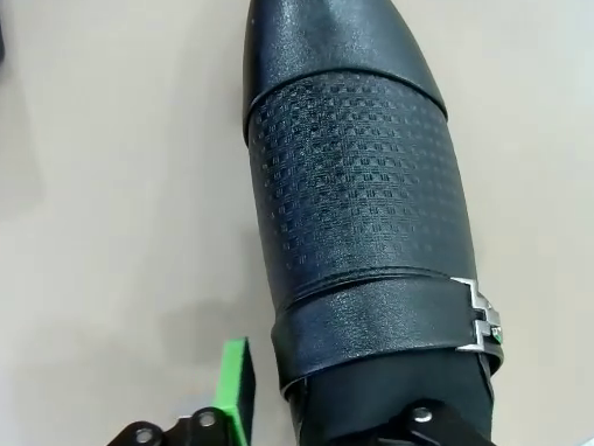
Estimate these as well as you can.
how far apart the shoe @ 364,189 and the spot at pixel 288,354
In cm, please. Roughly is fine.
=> 5
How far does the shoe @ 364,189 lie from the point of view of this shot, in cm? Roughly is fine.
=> 13
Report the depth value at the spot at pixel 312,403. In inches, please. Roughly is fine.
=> 4
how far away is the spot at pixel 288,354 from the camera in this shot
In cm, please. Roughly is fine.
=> 12
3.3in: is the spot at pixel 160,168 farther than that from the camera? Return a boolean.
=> True
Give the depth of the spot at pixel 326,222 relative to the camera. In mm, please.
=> 124
